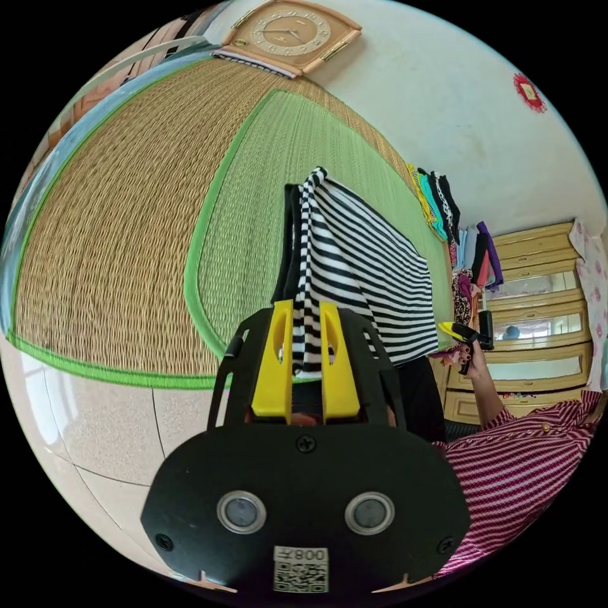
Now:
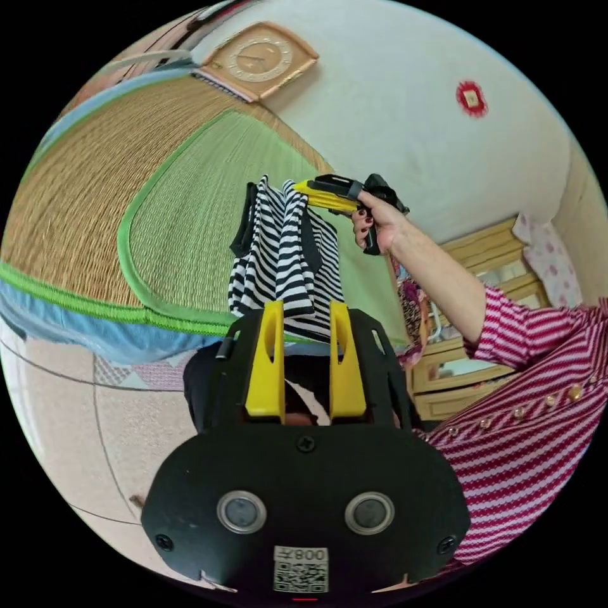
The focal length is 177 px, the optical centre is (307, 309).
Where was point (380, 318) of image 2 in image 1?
[433, 321]
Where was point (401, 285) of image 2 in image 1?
[456, 277]
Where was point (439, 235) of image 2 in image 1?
[502, 225]
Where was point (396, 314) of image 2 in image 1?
[447, 310]
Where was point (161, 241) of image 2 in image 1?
[234, 296]
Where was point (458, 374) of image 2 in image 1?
[496, 379]
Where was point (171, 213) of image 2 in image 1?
[237, 255]
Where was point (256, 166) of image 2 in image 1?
[318, 160]
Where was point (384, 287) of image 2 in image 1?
[439, 280]
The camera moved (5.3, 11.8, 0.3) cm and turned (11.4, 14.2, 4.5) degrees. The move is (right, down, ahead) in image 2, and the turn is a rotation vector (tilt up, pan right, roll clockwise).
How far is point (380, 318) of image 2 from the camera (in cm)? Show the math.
In image 1: (433, 321)
Lens distortion: too large to triangulate
Estimated depth ≈ 75.6 cm
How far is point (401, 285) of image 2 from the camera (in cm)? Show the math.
In image 1: (456, 277)
Lens distortion: too large to triangulate
Estimated depth ≈ 139.6 cm
